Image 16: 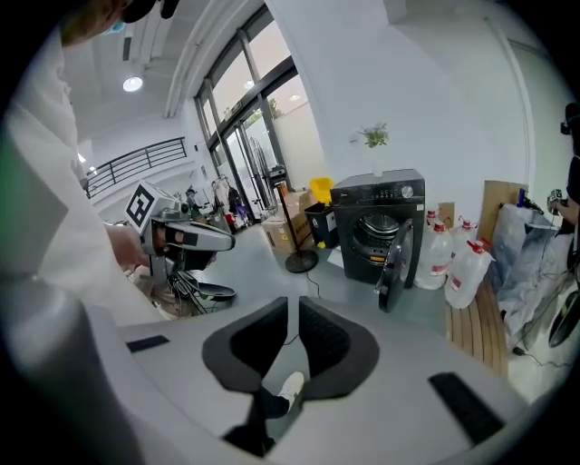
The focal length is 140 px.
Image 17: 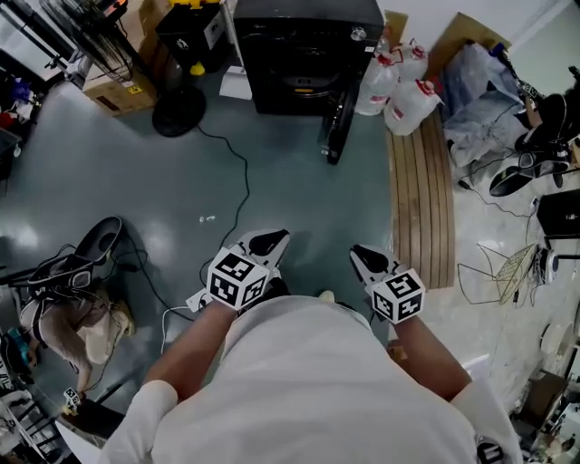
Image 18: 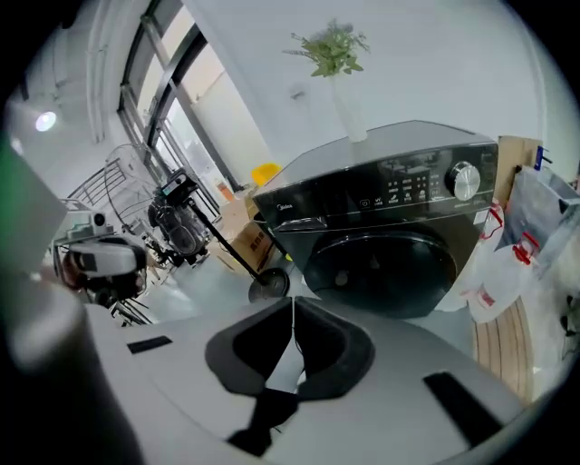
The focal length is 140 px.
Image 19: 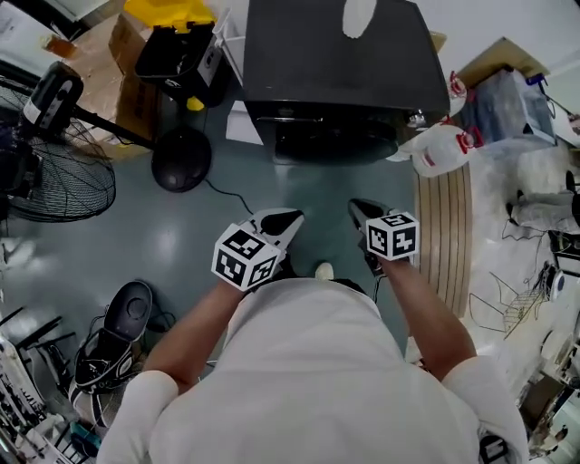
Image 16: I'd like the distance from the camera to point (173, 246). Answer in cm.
19cm.
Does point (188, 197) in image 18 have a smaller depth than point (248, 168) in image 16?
Yes.
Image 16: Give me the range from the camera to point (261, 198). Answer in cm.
308cm.
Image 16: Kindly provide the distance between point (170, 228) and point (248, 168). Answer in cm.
321cm.
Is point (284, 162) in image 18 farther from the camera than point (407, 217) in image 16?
Yes.
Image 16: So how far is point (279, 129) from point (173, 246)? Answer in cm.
255cm.
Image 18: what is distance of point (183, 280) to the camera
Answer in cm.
210cm.
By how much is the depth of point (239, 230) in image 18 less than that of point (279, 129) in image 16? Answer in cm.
75cm.
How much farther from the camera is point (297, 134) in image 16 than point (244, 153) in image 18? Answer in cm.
47cm.
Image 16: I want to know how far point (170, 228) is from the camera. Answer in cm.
17cm.
